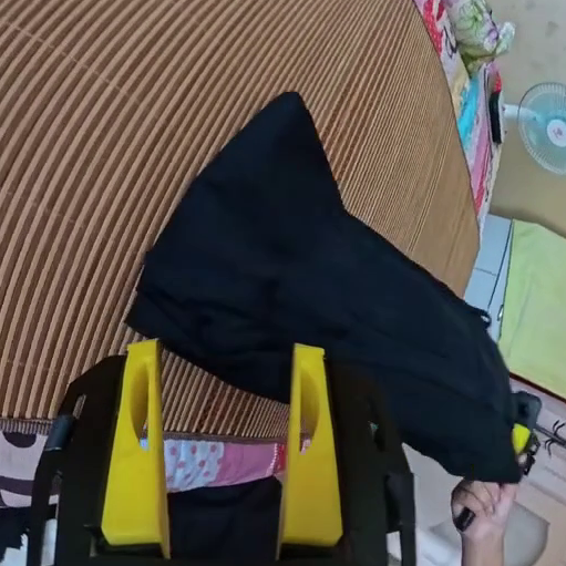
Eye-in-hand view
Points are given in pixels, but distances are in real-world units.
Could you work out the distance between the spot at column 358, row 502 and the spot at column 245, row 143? roughly 21.4 cm
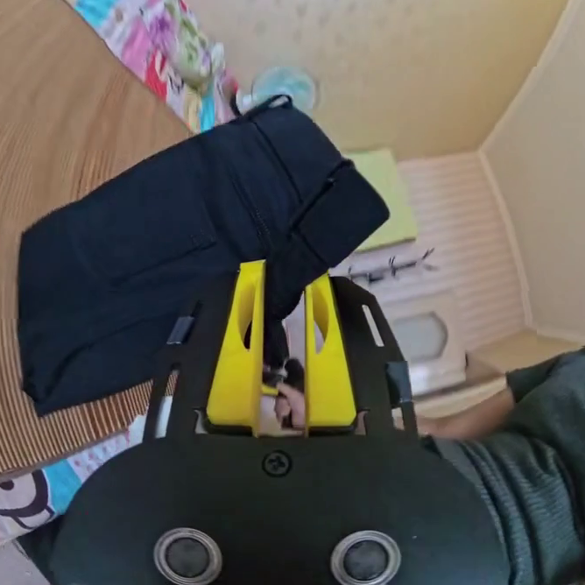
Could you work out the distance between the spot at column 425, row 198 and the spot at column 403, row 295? roughly 94.5 cm
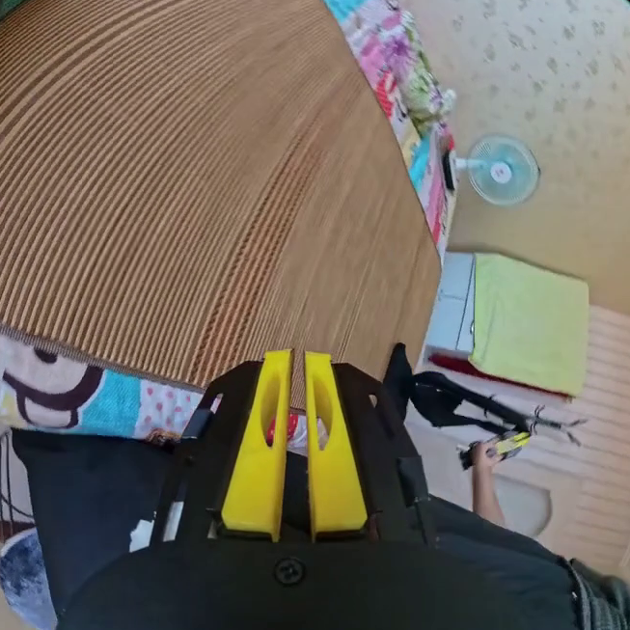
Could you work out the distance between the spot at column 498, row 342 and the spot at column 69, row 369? roughly 197.9 cm
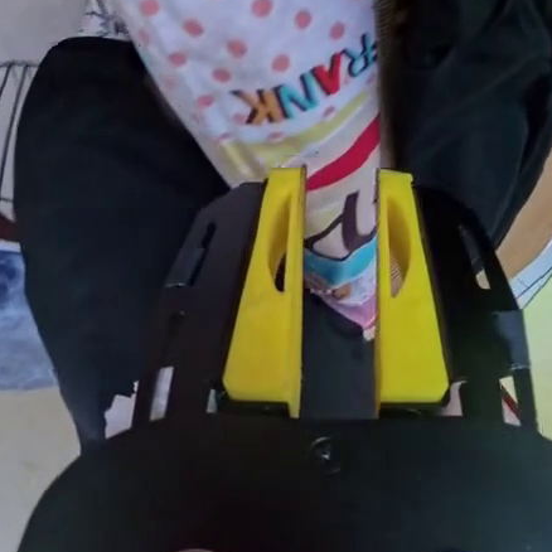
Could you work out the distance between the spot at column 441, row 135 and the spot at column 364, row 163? roughly 5.9 cm
